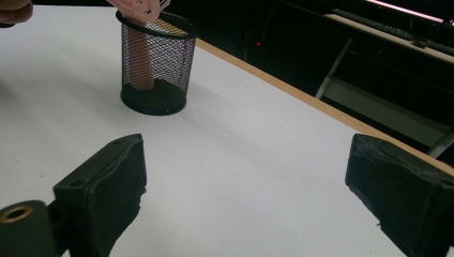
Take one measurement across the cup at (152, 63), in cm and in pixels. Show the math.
Real size ≈ 7.5 cm
Opposite edges: (122, 63), (191, 63)
Size in the image = 191 - 122 = 69 px
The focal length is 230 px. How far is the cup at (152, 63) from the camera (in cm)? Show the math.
Distance from the camera = focal length * real size / size in the image = 230 * 7.5 / 69 = 25.0 cm
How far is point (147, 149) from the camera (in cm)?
23.3
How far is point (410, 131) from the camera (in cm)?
150.7
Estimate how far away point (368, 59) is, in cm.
154.5
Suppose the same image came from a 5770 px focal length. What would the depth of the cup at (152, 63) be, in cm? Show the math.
Distance from the camera = focal length * real size / size in the image = 5770 * 7.5 / 69 = 627.2 cm
